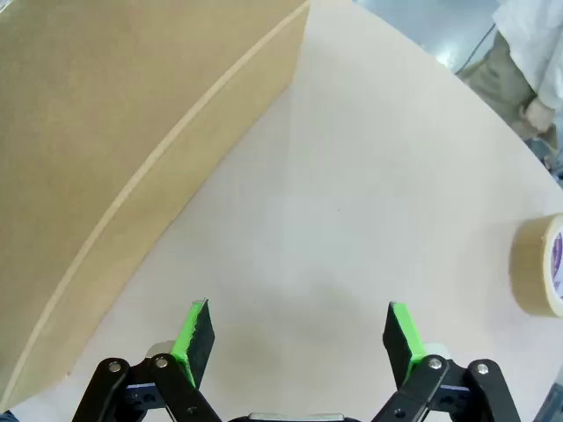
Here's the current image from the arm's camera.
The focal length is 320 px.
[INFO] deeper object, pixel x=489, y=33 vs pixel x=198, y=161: Pixel x=489, y=33
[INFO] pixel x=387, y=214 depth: 10.6 in
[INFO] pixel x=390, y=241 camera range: 10.5 in
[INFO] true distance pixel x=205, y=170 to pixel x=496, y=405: 9.0 in
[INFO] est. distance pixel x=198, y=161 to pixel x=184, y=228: 2.6 in
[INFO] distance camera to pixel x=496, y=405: 2.6 in
